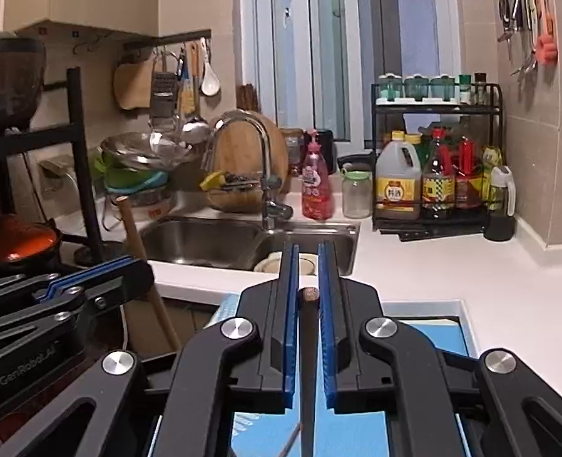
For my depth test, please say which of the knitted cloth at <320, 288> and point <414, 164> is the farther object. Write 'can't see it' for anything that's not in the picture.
can't see it

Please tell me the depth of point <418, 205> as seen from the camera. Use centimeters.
Around 104.9 cm.

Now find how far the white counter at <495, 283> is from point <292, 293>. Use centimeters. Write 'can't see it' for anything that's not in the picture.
Estimated: 77.7 cm.

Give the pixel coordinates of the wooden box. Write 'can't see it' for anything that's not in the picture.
can't see it

